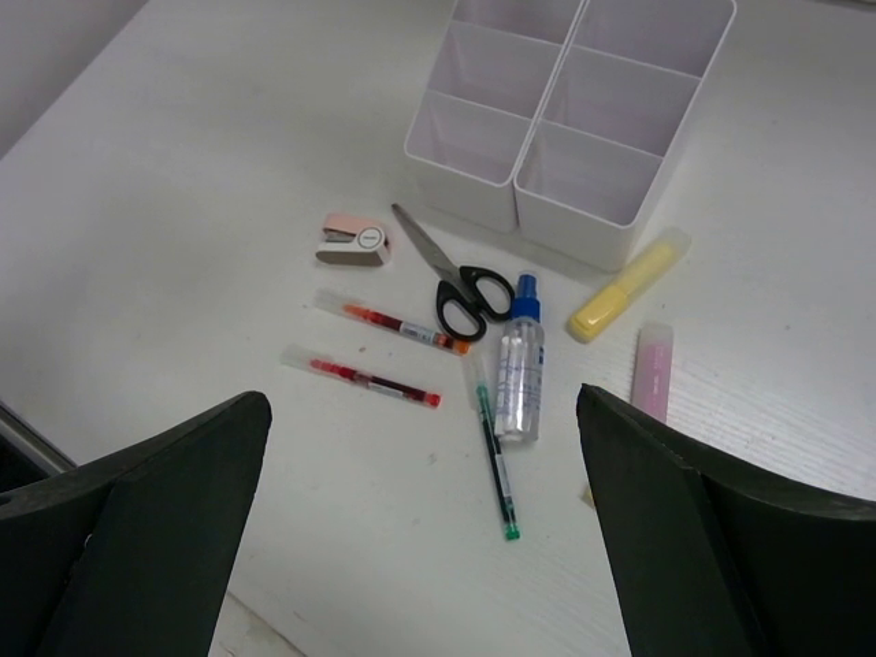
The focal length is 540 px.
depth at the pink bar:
40 centimeters.
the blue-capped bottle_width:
3 centimeters.
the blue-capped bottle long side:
13 centimeters.
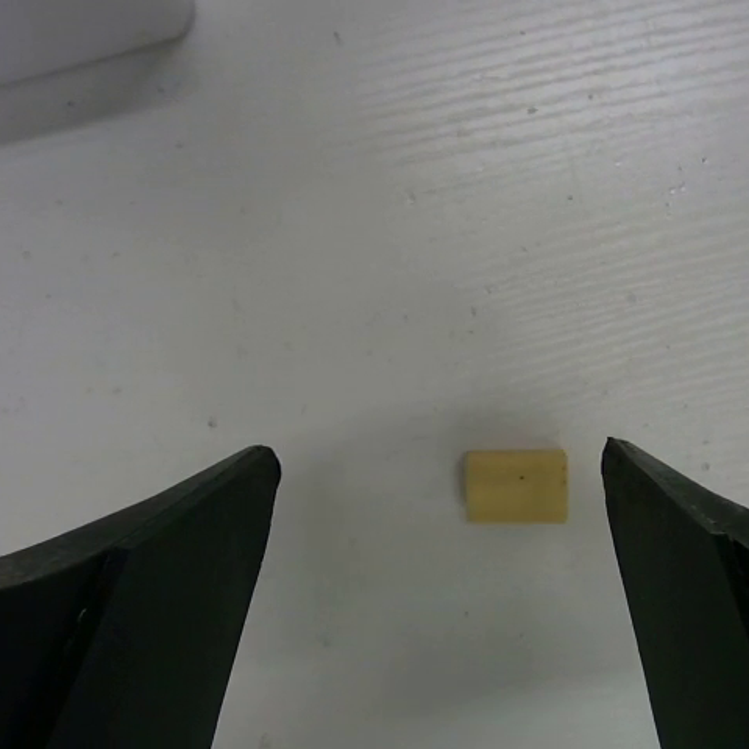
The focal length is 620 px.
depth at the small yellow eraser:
20 centimeters.
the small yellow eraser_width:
3 centimeters.
